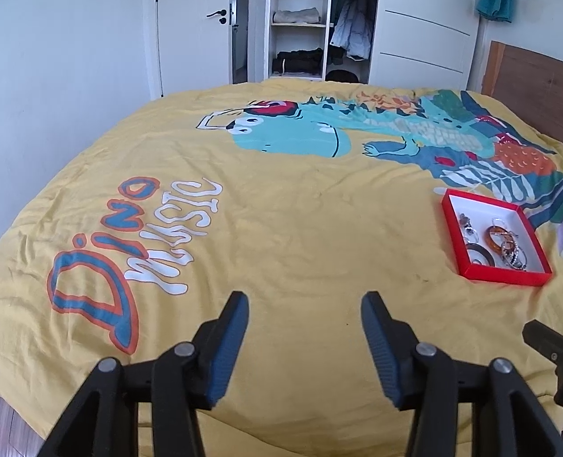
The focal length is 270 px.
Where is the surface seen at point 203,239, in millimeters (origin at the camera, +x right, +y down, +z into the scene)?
(-122, 17, 414)

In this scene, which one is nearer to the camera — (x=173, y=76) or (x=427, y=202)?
(x=427, y=202)

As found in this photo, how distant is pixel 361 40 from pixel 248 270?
163.8 cm

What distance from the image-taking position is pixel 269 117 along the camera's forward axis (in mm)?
836

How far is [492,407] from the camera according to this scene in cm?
4.5

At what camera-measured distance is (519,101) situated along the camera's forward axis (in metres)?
0.902

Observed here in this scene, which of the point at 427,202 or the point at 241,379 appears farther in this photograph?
the point at 427,202

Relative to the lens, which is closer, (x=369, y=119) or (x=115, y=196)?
(x=115, y=196)

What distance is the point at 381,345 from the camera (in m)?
0.084

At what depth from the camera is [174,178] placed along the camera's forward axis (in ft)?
1.795

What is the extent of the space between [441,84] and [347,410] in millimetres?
1944

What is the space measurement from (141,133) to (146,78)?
1780mm

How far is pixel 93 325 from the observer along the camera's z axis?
280mm

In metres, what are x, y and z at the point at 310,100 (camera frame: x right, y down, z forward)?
(0.104, -0.496, 0.968)

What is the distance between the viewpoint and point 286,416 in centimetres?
22.5

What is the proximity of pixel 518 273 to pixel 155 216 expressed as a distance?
636mm

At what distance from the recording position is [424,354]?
0.069 metres

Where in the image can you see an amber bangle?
(495, 234)
